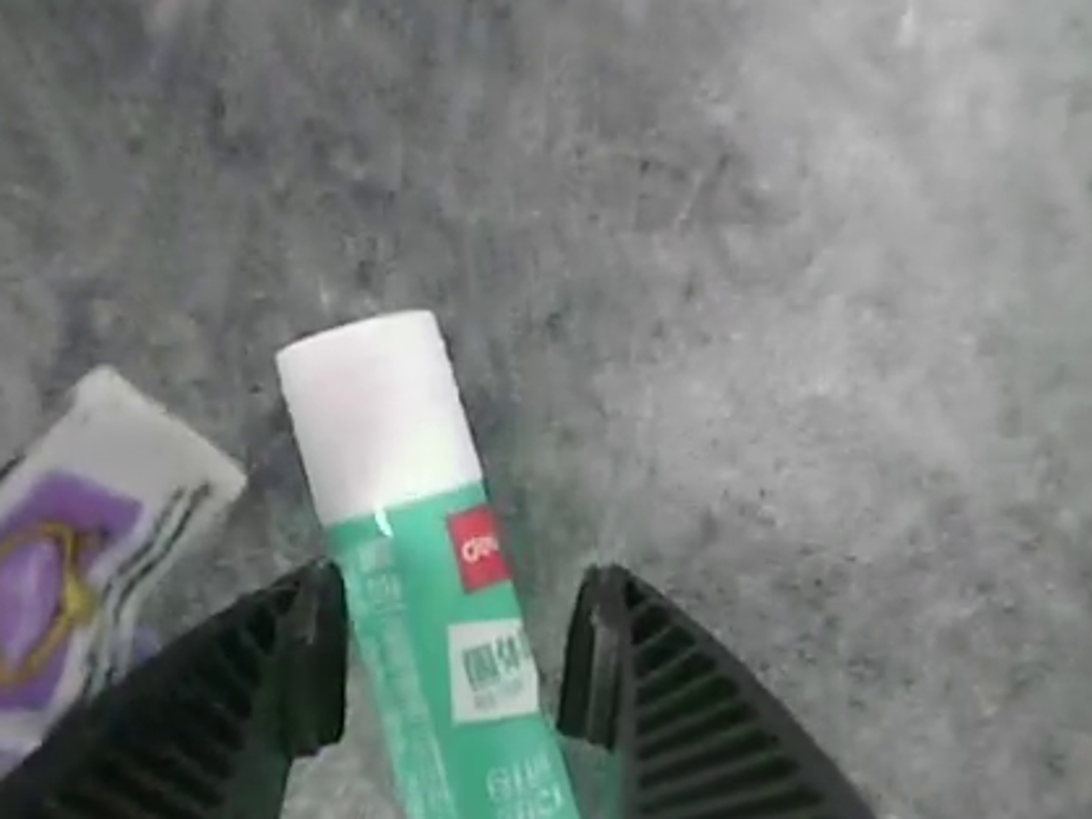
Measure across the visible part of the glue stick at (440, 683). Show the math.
Real size ~ 1.9 cm
Edges: (376, 702), (533, 657)
Apparent size = sqrt((533 - 376)**2 + (702 - 657)**2) = 163 px
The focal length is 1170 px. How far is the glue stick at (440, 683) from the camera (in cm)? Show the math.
Depth = focal length * real size / apparent size = 1170 * 1.9 / 163 = 13.6 cm
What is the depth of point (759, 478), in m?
0.147
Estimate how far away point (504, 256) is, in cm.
15.0
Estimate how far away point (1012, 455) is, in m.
0.146
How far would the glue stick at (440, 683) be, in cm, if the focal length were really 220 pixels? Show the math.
Depth = focal length * real size / apparent size = 220 * 1.9 / 163 = 2.6 cm
